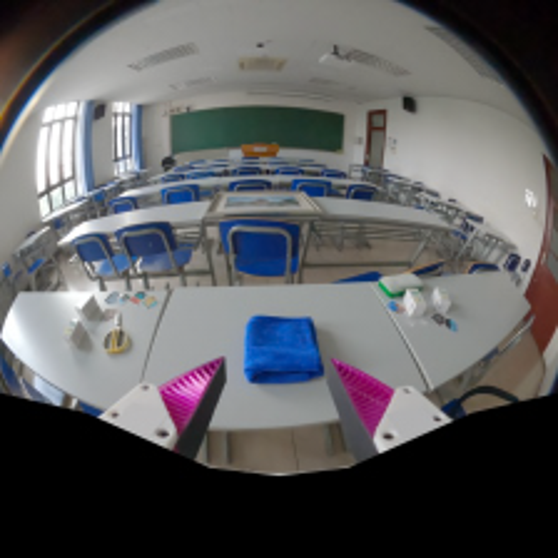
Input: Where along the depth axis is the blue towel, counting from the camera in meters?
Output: 0.40
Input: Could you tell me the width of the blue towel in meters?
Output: 0.14
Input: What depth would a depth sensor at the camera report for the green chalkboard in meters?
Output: 5.36
